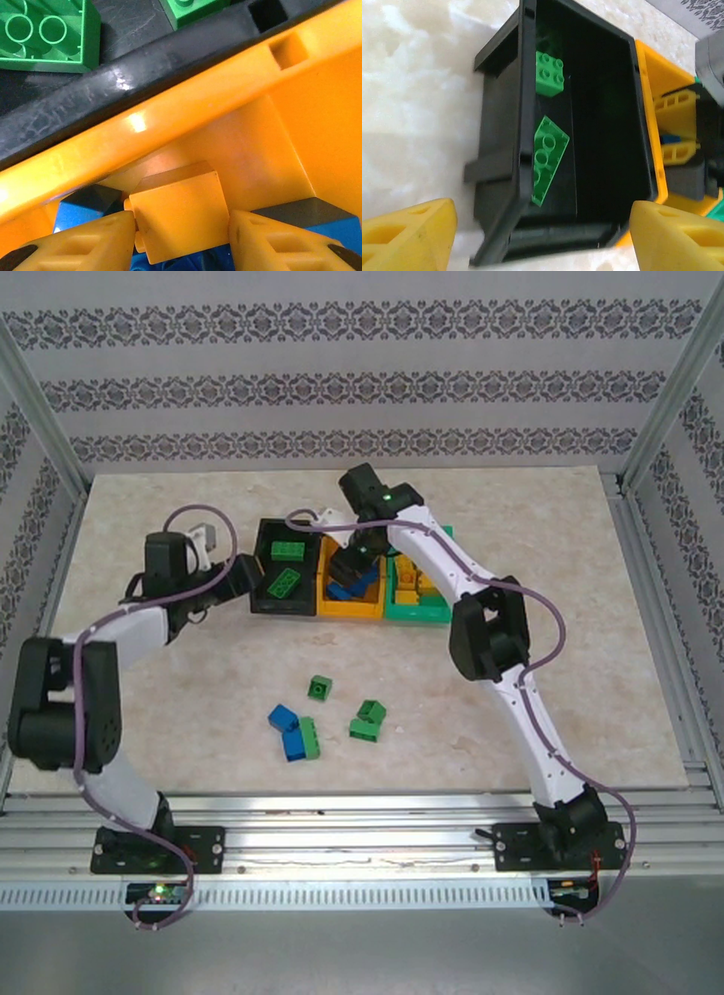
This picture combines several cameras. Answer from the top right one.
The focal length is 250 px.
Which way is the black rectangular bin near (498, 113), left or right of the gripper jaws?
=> Left.
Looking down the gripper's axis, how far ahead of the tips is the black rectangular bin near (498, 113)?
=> Approximately 3.4 in.
